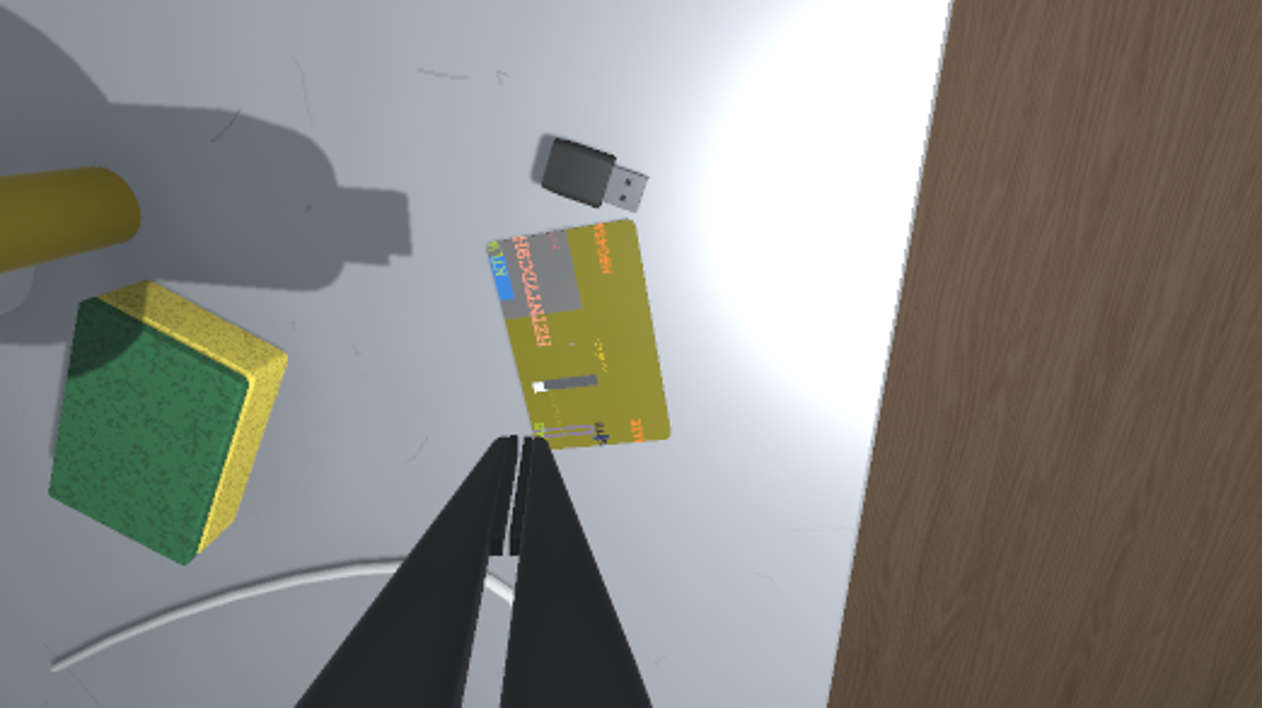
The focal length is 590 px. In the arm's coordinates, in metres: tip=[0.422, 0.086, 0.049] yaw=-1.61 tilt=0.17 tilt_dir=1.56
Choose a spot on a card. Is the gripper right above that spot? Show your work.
Card: pixel (583, 334)
Going straight down, the gripper lands at: (593, 294)
Offset right in the image ≈ -0.002 m
Offset up in the image ≈ -0.015 m
Image right, in the arm's axes = (cos(yaw), sin(yaw)) = (cos(-1.61), sin(-1.61)) = (-0.039, -0.999)
Image up, in the arm's axes = (-sin(yaw), cos(yaw)) = (0.999, -0.039)
Move = offset right · image right + offset up · image up = -0.002 · (-0.039, -0.999) + (-0.015) · (0.999, -0.039) = (-0.015, 0.003) m
New position = tip + move = (0.422, 0.086) + (-0.015, 0.003) = (0.407, 0.089) m
Length of the move = √((-0.015)² + 0.003²) = 0.015 m
Lined up (within 0.02 m)? 0.015 < 0.02, so yes
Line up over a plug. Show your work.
Plug: pixel (591, 177)
Going straight down, the gripper lands at: (593, 294)
Offset right in the image ≈ -0.001 m
Offset up in the image ≈ 0.042 m
Image right, in the arm's axes = (cos(yaw), sin(yaw)) = (cos(-1.61), sin(-1.61)) = (-0.039, -0.999)
Image up, in the arm's axes = (-sin(yaw), cos(yaw)) = (0.999, -0.039)
Move = offset right · image right + offset up · image up = -0.001 · (-0.039, -0.999) + 0.042 · (0.999, -0.039) = (0.042, -0.001) m
New position = tip + move = (0.422, 0.086) + (0.042, -0.001) = (0.464, 0.085) m
Length of the move = √(0.042² + (-0.001)²) = 0.042 m
Lined up before moving (within 0.02 m)? 0.042 ≥ 0.02, so no
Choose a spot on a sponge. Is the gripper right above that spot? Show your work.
Sponge: pixel (160, 419)
Going straight down, the gripper lands at: (593, 294)
Offset right in the image ≈ -0.160 m
Offset up in the image ≈ -0.052 m
Image right, in the arm's axes = (cos(yaw), sin(yaw)) = (cos(-1.61), sin(-1.61)) = (-0.039, -0.999)
Image up, in the arm's axes = (-sin(yaw), cos(yaw)) = (0.999, -0.039)
Move = offset right · image right + offset up · image up = -0.160 · (-0.039, -0.999) + (-0.052) · (0.999, -0.039) = (-0.046, 0.162) m
New position = tip + move = (0.422, 0.086) + (-0.046, 0.162) = (0.376, 0.248) m
Length of the move = √((-0.046)² + 0.162²) = 0.168 m
Lined up (within 0.02 m)? 0.168 ≥ 0.02, so no
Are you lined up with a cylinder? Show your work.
Cylinder: pixel (15, 221)
Going straight down, the gripper lands at: (593, 294)
Offset right in the image ≈ -0.178 m
Offset up in the image ≈ 0.025 m
Image right, in the arm's axes = (cos(yaw), sin(yaw)) = (cos(-1.61), sin(-1.61)) = (-0.039, -0.999)
Image up, in the arm's axes = (-sin(yaw), cos(yaw)) = (0.999, -0.039)
Move = offset right · image right + offset up · image up = -0.178 · (-0.039, -0.999) + 0.025 · (0.999, -0.039) = (0.032, 0.177) m
New position = tip + move = (0.422, 0.086) + (0.032, 0.177) = (0.454, 0.263) m
Length of the move = √(0.032² + 0.177²) = 0.180 m
Lined up (within 0.02 m)? 0.180 ≥ 0.02, so no
